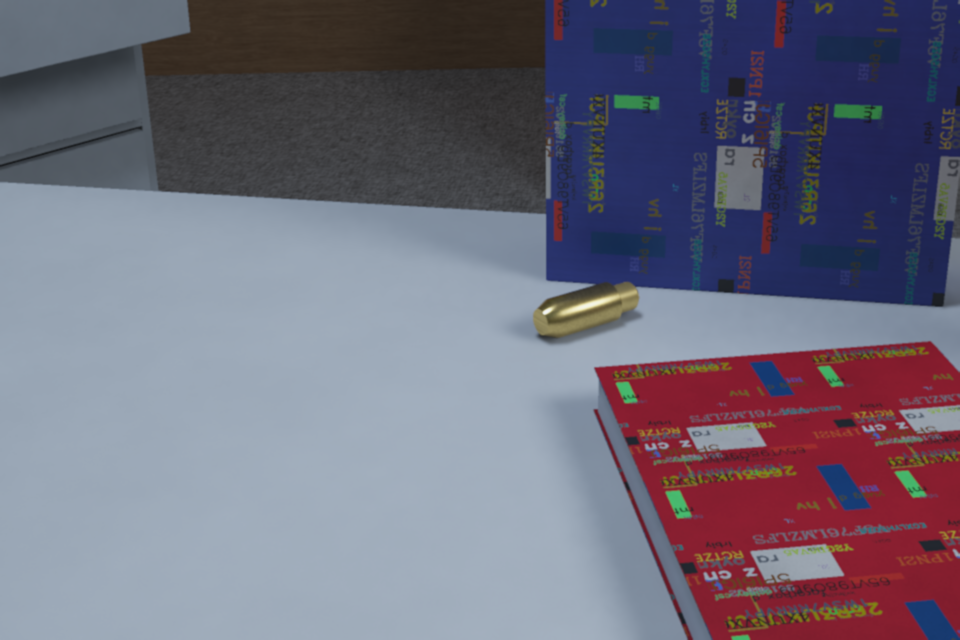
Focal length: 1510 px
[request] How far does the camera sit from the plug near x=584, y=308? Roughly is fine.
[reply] 28 inches.
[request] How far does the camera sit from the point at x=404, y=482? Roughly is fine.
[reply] 23 inches.
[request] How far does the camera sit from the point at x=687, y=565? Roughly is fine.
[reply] 20 inches.
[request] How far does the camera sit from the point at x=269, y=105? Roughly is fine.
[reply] 129 inches.
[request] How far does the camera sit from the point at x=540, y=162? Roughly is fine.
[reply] 114 inches.
